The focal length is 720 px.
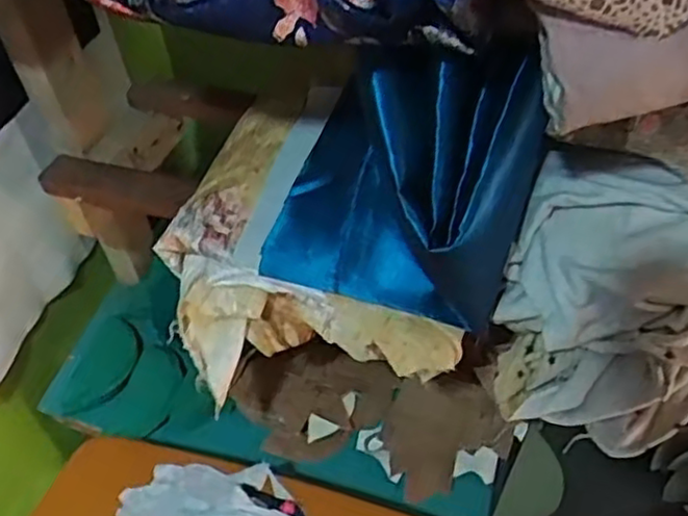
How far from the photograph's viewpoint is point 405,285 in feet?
1.712

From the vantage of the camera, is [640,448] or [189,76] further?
[189,76]

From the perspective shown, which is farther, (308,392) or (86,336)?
(86,336)

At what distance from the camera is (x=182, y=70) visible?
30.71 inches

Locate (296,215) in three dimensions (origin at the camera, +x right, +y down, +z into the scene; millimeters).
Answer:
(-37, -33, 558)

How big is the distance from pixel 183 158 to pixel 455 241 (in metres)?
0.739

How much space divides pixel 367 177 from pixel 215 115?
302 millimetres

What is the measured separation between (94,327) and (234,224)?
403 mm

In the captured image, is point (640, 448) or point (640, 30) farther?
point (640, 448)

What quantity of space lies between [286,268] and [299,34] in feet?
0.608

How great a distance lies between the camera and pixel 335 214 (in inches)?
21.56

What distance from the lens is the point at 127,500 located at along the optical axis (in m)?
0.637

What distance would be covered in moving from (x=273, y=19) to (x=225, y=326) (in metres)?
0.270

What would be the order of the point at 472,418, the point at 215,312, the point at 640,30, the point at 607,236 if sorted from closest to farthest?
the point at 640,30, the point at 607,236, the point at 215,312, the point at 472,418

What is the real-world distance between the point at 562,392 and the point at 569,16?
0.917 feet

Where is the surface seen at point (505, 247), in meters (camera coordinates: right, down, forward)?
(0.118, -0.008, 0.528)

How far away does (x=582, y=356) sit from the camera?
51.0 centimetres

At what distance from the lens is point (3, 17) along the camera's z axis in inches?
25.45

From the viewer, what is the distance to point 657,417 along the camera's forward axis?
1.732ft

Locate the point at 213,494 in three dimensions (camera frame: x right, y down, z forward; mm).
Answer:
(-113, 206, 627)

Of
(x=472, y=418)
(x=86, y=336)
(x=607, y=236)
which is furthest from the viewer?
(x=86, y=336)

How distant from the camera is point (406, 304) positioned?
53.0 cm

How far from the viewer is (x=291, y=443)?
761mm
